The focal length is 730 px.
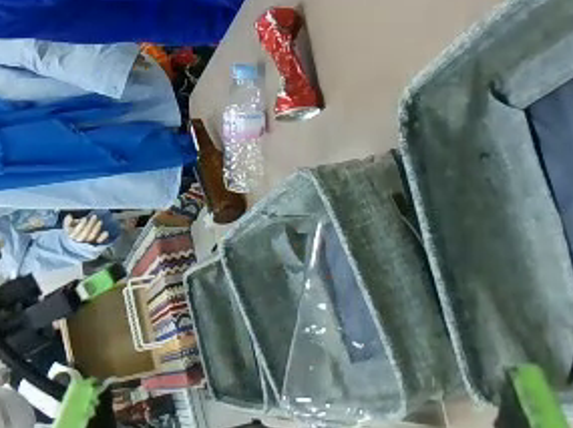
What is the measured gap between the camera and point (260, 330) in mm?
816

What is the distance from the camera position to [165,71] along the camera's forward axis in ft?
4.478

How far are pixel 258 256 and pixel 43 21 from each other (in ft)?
1.484

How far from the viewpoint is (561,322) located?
466mm

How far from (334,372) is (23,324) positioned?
0.356 metres

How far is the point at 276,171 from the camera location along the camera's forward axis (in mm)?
947

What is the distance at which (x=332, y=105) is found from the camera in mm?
768

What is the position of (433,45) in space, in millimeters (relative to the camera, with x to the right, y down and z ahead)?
(121, -139, 577)

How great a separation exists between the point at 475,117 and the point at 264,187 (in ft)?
1.742

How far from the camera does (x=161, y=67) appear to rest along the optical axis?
139.3 cm

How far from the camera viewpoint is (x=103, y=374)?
253.4 centimetres

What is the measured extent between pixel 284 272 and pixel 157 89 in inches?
25.43

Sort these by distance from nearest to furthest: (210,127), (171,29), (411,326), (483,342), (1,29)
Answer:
(483,342), (411,326), (1,29), (171,29), (210,127)

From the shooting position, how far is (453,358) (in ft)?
1.864

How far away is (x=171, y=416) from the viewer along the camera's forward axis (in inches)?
103.73

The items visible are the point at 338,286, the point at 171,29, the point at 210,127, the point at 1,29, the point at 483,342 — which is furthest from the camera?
the point at 210,127

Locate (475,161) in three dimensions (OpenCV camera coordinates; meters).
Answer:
(0.134, -0.036, 0.501)

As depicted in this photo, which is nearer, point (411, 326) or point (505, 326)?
point (505, 326)

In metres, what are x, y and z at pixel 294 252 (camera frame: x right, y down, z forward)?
(0.009, 0.045, 0.847)

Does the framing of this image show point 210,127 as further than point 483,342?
Yes

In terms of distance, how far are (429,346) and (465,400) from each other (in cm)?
10.2

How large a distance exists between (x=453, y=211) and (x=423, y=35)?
17.9 centimetres

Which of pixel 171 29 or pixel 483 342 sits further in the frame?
pixel 171 29
